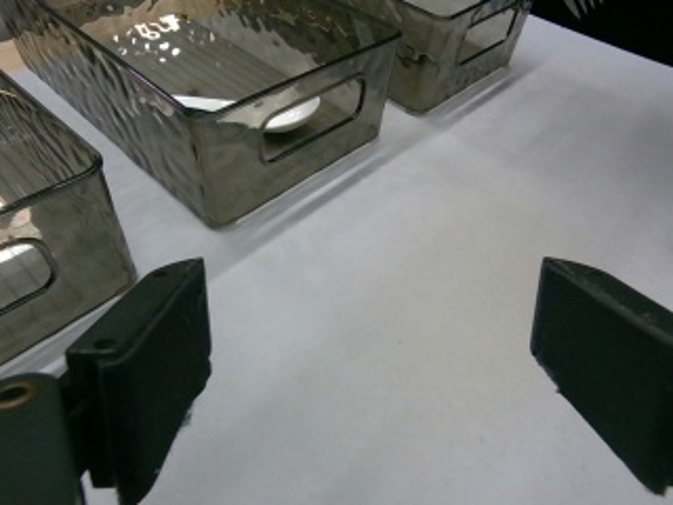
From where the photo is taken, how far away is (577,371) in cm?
8.8

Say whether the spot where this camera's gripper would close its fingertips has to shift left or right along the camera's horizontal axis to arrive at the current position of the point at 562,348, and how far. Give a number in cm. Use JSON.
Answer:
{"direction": "right", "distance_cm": 3.6}

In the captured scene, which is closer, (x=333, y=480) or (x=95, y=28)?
(x=333, y=480)

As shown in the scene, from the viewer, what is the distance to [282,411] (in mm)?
199

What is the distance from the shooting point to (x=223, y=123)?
215 millimetres

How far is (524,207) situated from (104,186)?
9.75 inches

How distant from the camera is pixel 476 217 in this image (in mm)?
291

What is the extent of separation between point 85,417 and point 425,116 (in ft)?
1.12

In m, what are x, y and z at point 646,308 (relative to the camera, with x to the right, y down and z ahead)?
(0.053, 0.009, 0.077)

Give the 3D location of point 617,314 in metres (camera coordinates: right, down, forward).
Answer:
(0.048, 0.011, 0.078)

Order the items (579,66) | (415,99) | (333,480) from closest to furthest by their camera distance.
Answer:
(333,480)
(415,99)
(579,66)

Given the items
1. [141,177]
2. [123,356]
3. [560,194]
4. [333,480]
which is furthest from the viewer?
[560,194]

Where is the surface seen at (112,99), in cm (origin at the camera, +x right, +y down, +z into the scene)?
(-13.1, -8.9, 26.5)

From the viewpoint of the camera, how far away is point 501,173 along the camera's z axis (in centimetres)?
32.2

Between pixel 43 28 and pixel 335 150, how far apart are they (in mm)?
200

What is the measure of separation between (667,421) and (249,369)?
170 millimetres

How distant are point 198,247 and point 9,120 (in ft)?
0.43

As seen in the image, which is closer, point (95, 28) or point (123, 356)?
point (123, 356)

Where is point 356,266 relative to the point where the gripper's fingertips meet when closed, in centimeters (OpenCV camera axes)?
(0.2, 0.0, 14.2)

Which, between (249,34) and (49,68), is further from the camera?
(249,34)

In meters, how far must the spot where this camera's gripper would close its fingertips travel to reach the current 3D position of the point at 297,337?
0.12

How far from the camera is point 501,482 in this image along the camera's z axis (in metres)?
0.19

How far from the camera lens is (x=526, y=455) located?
0.642 feet

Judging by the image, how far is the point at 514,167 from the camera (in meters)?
0.33

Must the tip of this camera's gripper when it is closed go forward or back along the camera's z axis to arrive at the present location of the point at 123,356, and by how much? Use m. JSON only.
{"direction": "back", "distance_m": 0.050}

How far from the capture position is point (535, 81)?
419 millimetres

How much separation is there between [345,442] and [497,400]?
7.4cm
